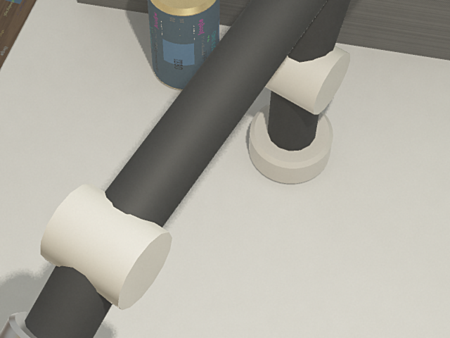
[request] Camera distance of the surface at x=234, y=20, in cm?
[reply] 107.1 centimetres
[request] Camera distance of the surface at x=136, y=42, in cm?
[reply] 106.9 centimetres
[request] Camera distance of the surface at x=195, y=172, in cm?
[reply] 71.1 centimetres
